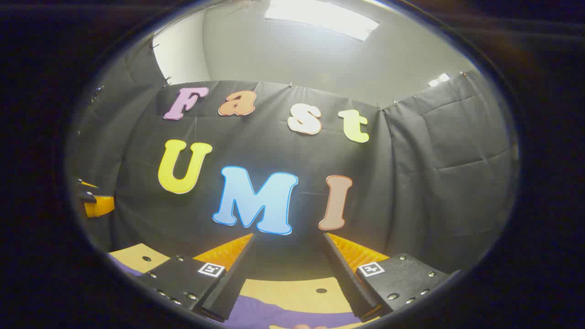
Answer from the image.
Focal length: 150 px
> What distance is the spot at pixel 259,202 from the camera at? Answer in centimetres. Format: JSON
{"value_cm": 55.0}
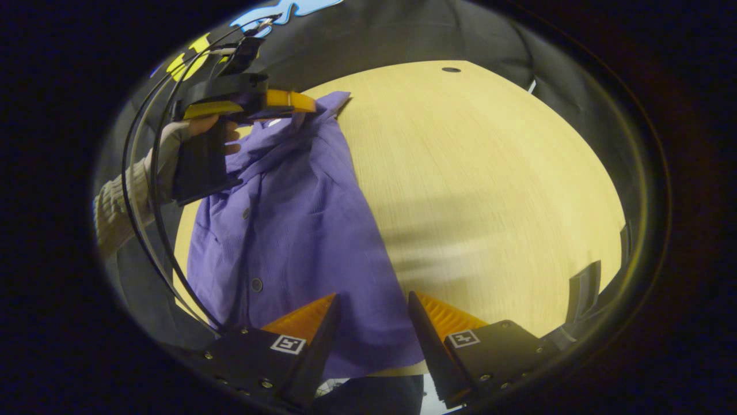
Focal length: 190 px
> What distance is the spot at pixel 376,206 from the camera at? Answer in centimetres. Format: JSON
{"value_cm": 20.0}
